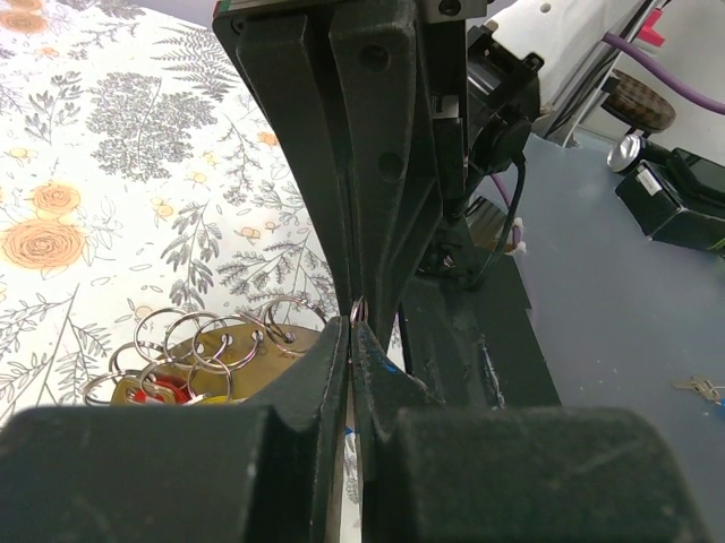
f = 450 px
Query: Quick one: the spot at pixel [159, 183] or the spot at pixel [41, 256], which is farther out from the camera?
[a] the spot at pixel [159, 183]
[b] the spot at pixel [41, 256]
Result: a
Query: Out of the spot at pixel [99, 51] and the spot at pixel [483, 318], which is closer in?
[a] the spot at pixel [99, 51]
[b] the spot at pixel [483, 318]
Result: b
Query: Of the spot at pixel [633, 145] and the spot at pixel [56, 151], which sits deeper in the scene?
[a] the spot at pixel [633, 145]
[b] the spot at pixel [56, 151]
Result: a
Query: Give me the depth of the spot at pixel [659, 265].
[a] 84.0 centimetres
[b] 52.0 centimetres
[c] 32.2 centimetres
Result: b
